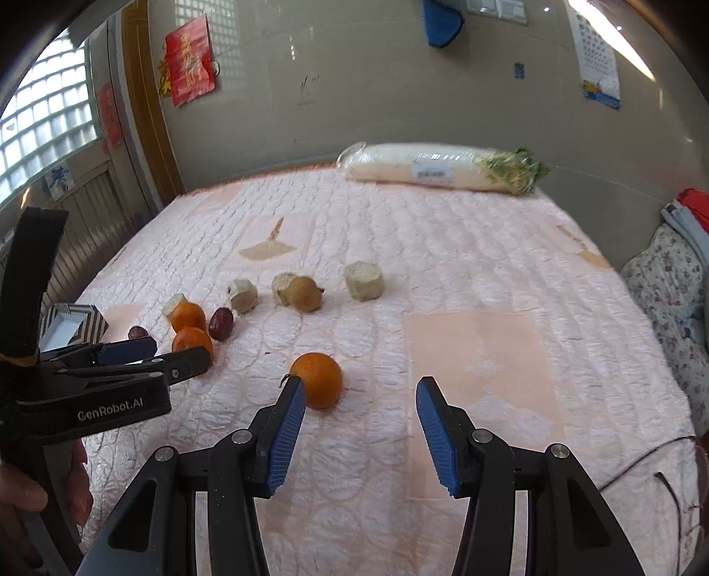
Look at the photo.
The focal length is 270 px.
[request] What is the distance between the camera and the point at x=448, y=301? A rough figure will do. Reply in plain English.
[reply] Looking through the camera, the point at x=448, y=301 is about 207 mm away.
[request] Of the point at x=365, y=134 and the point at x=347, y=187, which is a longer way from the camera? Reply in plain English.
[reply] In this photo, of the point at x=365, y=134 and the point at x=347, y=187, the more distant one is the point at x=365, y=134.
[request] Can you tell how far the point at x=189, y=436 is from the camera? A rough figure will do. Reply in plain English.
[reply] The z-distance from the camera to the point at x=189, y=436 is 144 mm.
[request] Next: the point at x=173, y=162 or the point at x=276, y=351, which is closer to the camera? Reply in plain English.
[reply] Of the point at x=173, y=162 and the point at x=276, y=351, the lower depth value goes to the point at x=276, y=351.
[request] Using depth, how far is the point at x=347, y=187 from the point at x=173, y=162? A rough figure will do. Reply in plain English.
[reply] The direct distance between the point at x=347, y=187 and the point at x=173, y=162 works out to 667 mm.
[request] Could you estimate how far the point at x=551, y=360 is from the camera? A rough figure will do. Reply in plain English.
[reply] From the viewpoint of this photo, the point at x=551, y=360 is 153 mm away.
[request] Judging from the image, how far is the point at x=448, y=301 from the point at x=276, y=351? A rough figure will do. Reply in plain English.
[reply] The vector from the point at x=448, y=301 to the point at x=276, y=351 has a length of 137 mm.
